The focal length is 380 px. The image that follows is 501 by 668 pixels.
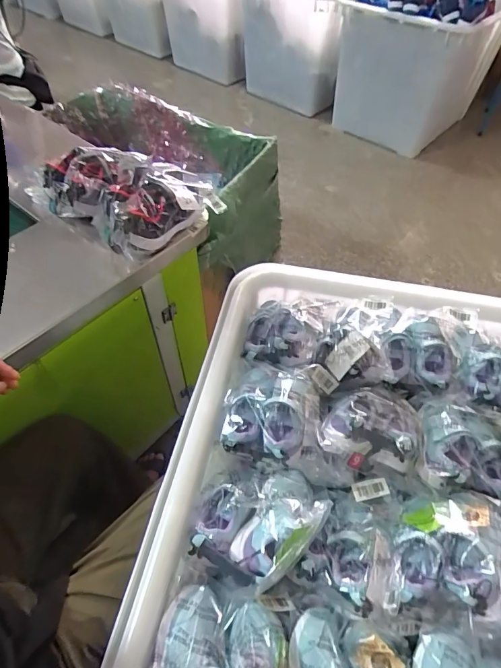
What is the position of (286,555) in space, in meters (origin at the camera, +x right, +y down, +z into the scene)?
(0.044, 0.272, 0.470)

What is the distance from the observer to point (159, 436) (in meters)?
1.19

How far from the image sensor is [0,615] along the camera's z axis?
41.7 centimetres

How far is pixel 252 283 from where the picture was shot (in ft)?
2.46

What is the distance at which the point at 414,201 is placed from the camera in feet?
6.75

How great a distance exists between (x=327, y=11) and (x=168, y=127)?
1.41m

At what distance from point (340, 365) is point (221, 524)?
31.3cm

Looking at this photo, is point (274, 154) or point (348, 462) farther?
point (274, 154)

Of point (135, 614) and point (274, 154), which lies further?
point (274, 154)

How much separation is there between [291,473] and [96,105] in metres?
1.36

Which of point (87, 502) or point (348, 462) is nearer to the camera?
point (348, 462)

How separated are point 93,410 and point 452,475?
3.084 ft

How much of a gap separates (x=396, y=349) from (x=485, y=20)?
2.05 metres

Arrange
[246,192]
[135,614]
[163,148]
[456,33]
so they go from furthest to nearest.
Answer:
1. [456,33]
2. [163,148]
3. [246,192]
4. [135,614]

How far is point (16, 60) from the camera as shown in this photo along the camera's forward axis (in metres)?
1.18

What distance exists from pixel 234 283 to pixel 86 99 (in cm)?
98.5

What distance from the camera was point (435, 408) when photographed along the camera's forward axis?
620 mm

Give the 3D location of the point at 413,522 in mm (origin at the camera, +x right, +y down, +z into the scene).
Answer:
(223, 257, 522)

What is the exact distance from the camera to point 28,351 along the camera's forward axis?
0.59 m

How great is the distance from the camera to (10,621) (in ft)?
1.37

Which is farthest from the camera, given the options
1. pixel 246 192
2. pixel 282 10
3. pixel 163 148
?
pixel 282 10

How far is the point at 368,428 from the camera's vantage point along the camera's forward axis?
0.56 meters

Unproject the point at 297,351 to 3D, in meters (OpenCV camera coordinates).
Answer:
(0.080, 0.030, 0.645)
